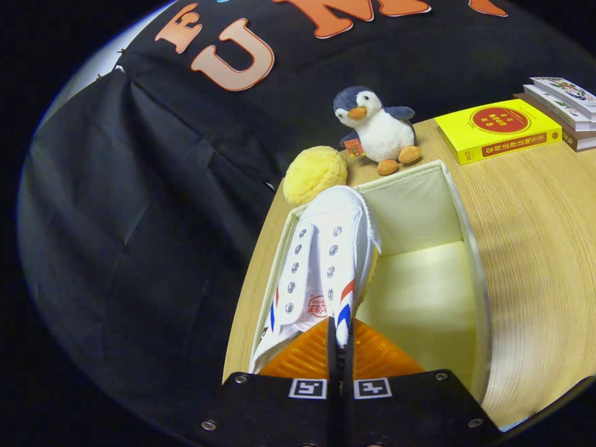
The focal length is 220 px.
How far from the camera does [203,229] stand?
2.997 ft

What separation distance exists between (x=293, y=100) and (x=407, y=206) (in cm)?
66.1

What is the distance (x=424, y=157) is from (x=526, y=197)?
0.24m

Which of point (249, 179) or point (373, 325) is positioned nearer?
point (373, 325)

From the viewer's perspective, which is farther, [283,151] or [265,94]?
[283,151]

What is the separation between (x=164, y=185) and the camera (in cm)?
79.5

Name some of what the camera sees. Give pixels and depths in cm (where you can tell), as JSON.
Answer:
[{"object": "white canvas shoe", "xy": [321, 253], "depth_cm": 16.9}, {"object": "yellow fuzzy ball", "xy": [314, 173], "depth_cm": 46.0}, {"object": "open cream storage box", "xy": [476, 274]}, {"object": "plush penguin", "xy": [377, 130], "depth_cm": 39.5}, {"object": "yellow book", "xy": [500, 133], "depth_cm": 25.4}]

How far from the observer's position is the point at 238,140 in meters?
0.89

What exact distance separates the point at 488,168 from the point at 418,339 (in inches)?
13.75

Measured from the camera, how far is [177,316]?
68.2cm

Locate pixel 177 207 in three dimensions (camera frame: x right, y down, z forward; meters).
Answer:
(-0.500, -0.075, 0.829)

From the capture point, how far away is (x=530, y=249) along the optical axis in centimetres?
16.6

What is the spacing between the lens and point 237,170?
97.6 cm

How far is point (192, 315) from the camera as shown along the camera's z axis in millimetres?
733

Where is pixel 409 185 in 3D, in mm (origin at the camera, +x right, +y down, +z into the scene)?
(104, -42, 190)

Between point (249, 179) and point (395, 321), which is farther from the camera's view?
point (249, 179)

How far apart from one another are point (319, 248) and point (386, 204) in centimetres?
9.9

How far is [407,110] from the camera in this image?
1.141 ft
